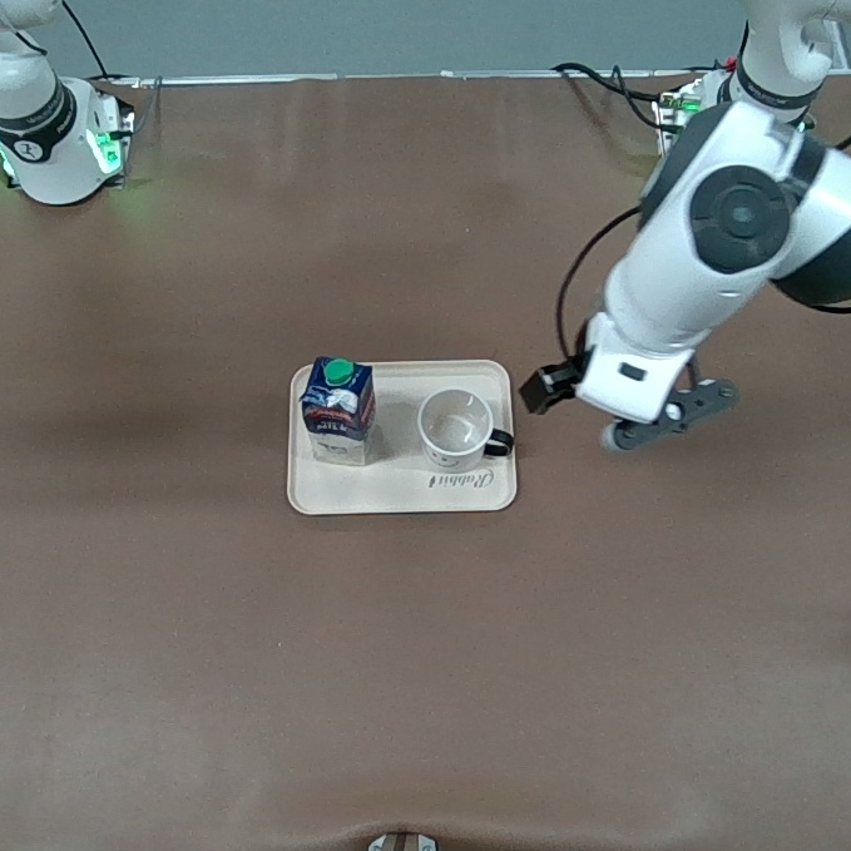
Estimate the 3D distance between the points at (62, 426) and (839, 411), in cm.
108.0
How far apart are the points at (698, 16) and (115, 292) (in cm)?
208.9
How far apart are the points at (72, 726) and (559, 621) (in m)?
0.618
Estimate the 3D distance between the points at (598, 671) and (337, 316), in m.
0.605
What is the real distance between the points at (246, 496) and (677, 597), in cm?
57.7
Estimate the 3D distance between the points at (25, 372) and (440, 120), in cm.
74.2
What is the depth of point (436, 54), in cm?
240.0
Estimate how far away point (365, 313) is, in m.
1.209
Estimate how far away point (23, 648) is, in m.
1.050
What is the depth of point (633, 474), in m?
1.107
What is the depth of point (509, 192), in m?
1.274
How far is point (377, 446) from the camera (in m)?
1.124
